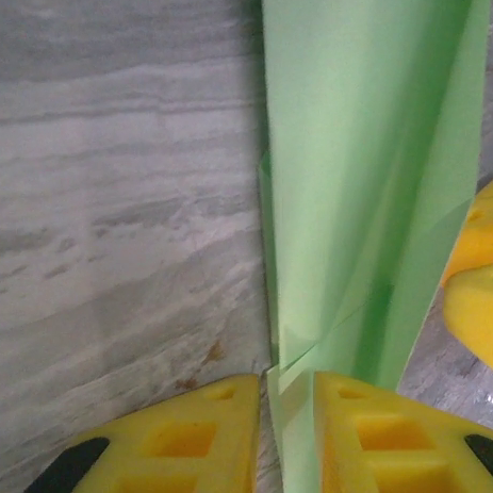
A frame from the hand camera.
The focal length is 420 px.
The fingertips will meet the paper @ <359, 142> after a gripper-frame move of 1 in right, 2 in up and 1 in forward.
